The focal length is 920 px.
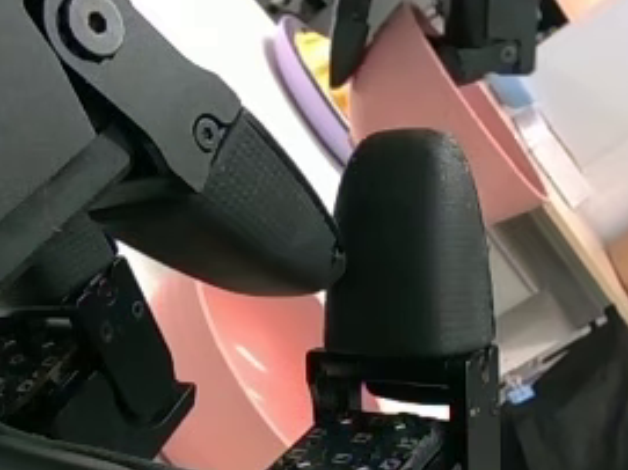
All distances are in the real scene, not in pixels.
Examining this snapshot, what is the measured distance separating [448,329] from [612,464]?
981 millimetres

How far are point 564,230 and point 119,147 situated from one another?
1.832m

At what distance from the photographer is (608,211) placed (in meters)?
2.160

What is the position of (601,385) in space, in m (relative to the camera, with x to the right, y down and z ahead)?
(0.359, 0.188, 1.110)

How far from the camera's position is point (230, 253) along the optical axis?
0.368 feet

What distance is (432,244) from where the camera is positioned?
133mm

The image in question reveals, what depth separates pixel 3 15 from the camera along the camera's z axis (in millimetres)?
82

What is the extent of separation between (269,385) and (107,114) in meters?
0.339

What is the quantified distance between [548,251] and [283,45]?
1261mm

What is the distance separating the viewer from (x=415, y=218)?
134 mm

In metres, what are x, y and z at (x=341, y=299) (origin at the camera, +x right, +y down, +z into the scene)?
(0.004, 0.010, 0.138)

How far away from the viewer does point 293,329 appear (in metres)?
0.420

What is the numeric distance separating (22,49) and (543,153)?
1.931 meters

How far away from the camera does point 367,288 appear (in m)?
0.135

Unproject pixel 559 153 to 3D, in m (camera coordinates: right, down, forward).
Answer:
(0.531, -0.173, 1.974)

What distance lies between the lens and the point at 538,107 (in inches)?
80.96

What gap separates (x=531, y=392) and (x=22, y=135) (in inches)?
45.29

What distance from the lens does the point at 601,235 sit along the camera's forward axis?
7.157 ft
